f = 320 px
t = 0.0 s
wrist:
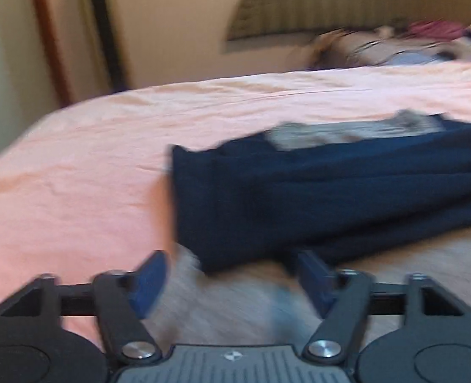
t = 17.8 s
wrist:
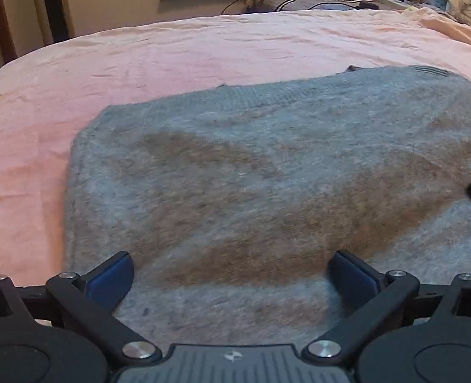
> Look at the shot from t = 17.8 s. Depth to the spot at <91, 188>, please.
7.0 in.
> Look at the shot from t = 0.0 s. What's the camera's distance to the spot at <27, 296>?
3.1 in.
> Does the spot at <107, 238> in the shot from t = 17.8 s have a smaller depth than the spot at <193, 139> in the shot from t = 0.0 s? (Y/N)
Y.
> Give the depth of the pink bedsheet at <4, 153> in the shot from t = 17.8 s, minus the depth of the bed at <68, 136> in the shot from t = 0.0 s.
-7.5 in.
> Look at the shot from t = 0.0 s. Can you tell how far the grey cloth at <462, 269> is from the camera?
6.4 in.
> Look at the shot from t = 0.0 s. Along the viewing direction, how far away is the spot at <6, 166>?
14.6 in.
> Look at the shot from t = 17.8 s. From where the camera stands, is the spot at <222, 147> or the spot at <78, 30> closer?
The spot at <222, 147>.
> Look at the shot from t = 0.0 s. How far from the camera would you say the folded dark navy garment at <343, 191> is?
8.9 in.
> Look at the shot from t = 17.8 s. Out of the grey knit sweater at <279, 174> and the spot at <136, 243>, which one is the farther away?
The grey knit sweater at <279, 174>.
